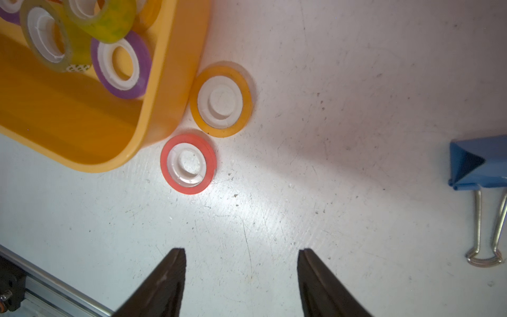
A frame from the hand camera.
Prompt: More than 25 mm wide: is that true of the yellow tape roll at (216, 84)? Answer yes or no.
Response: yes

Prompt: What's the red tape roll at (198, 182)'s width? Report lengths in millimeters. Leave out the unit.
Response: 54

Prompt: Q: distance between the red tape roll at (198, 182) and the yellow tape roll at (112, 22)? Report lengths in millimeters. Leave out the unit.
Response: 132

